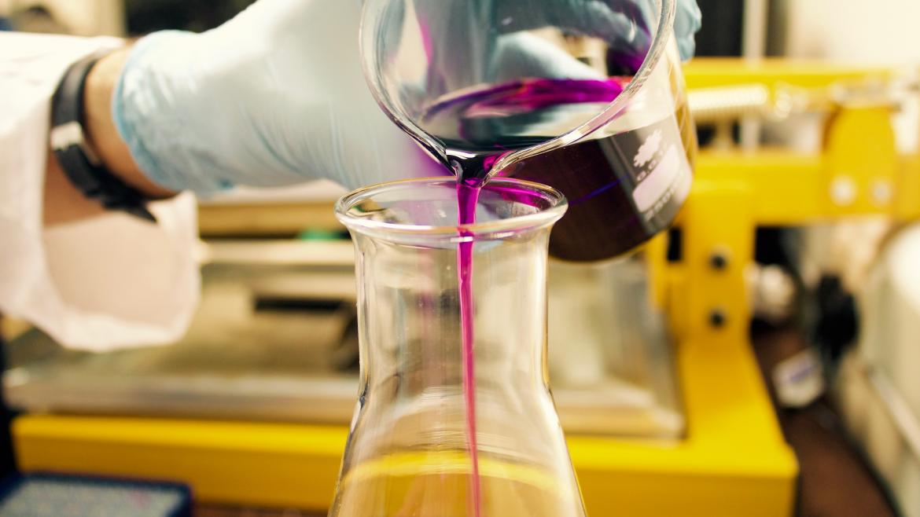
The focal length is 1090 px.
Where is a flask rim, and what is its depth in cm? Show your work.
Position in the image: (456, 230)
Opposite edges: (336, 214), (567, 208)
Span in pixels = √((567 − 336)² + (214 − 208)²) = 231 px
Physical span ≈ 5.6 cm
Depth = focal length × physical span ÷ span in pixels = 1090 × 5.6 ÷ 231 = 26.4 cm
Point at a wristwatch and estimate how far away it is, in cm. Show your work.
Position in the image: (82, 152)
Opposite edges: (61, 80), (115, 209)
Span in pixels = √((115 − 61)² + (209 − 80)²) = 140 px
Physical span ≈ 5.1 cm
Depth = focal length × physical span ÷ span in pixels = 1090 × 5.1 ÷ 140 = 39.7 cm
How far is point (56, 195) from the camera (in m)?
0.43
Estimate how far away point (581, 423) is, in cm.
52.9
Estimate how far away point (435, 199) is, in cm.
29.9
